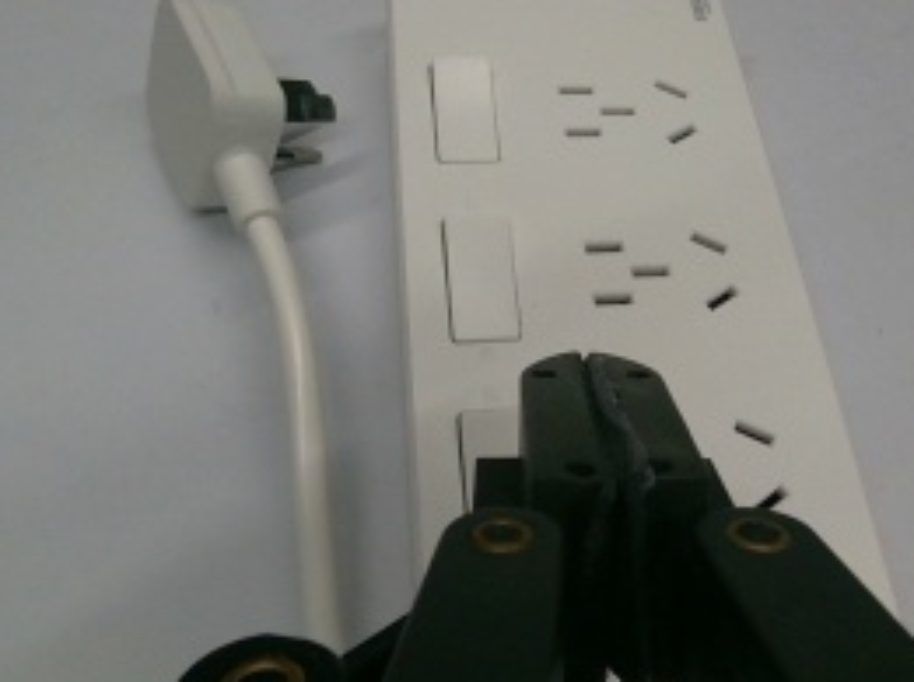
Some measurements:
depth to the power strip at (614, 218): 6.5 inches
the raised rectangular rocker switch at (467, 110) breadth: 0.5 inches
lens-to-chunky white plug at (208, 89) distance: 6.0 inches
